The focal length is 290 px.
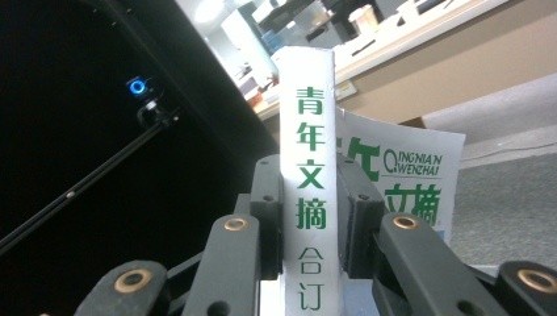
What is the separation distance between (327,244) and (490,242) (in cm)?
129.4

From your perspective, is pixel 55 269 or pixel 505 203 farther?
pixel 505 203

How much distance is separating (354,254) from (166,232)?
1.416m

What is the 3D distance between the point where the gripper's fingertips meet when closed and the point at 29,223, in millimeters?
1258

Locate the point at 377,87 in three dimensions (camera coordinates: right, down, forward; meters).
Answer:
(0.492, -0.352, 1.413)

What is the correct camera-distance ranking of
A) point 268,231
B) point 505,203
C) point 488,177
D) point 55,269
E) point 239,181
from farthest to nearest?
point 239,181 → point 488,177 → point 505,203 → point 55,269 → point 268,231

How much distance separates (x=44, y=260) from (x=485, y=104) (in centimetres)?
233.4

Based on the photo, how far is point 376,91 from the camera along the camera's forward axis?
4.688ft

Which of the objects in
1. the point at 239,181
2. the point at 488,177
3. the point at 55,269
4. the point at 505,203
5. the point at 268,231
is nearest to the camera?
the point at 268,231

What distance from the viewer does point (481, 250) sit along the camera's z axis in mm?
1071

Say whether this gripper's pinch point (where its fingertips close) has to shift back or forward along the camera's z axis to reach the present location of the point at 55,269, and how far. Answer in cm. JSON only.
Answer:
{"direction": "forward", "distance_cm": 91.8}

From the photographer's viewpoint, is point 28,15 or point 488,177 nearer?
point 28,15

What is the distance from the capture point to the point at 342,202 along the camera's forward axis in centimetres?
8.6

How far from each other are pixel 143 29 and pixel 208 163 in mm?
717

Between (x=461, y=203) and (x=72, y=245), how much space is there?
64.15 inches

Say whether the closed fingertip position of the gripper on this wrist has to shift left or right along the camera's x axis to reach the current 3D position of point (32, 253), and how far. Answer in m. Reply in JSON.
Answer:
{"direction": "left", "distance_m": 0.868}

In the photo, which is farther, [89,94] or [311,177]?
[89,94]

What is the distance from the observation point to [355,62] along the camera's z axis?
137.5 cm

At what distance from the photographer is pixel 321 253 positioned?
0.088 metres

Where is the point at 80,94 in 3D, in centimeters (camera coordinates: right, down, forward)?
(-83.7, -27.3, 120.1)

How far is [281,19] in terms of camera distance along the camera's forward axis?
4657mm

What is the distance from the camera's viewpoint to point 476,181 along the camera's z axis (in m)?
1.335

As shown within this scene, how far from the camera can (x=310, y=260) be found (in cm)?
8.7

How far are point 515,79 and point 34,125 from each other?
1.906m

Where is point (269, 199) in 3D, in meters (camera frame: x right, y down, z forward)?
(-0.002, 0.011, 0.080)

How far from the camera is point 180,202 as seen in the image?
1422mm

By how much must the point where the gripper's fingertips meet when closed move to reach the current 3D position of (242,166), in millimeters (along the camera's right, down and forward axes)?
(-212, 39, 1512)
